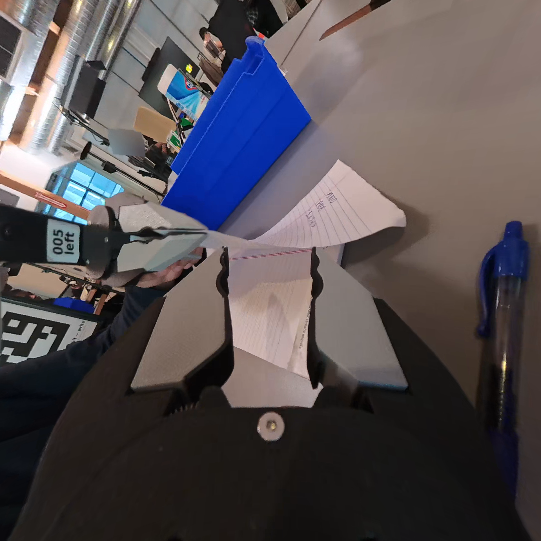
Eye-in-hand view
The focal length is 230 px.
Okay, how far behind the point at 62,408 does the point at 82,20 sit? Reply in plain English.
Answer: 352.8 cm more distance.
Okay, how far behind the point at 533,121 does the point at 131,280 sit? Reply in plain English.
Answer: 8.1 cm more distance.
Okay, how far behind the point at 333,217 does the point at 240,274 sit? Reply in plain English.
Answer: 8.3 cm more distance.
Say the depth of the point at 387,275. Reply in plain English.
Answer: Its depth is about 14.7 cm.
